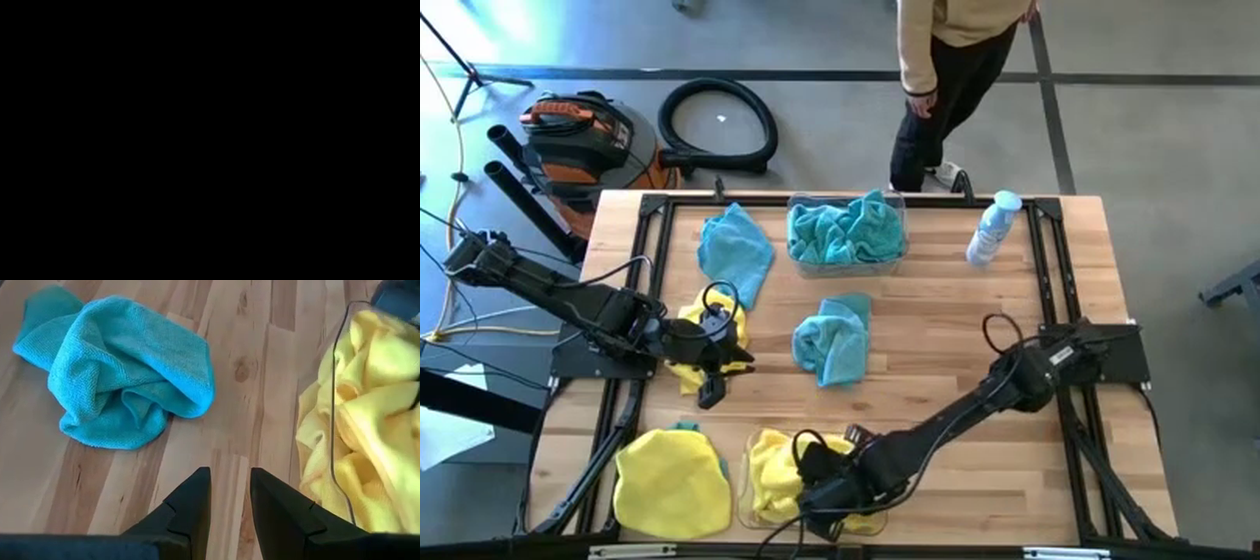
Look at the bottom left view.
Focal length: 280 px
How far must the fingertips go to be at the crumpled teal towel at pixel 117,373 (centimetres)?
17.6
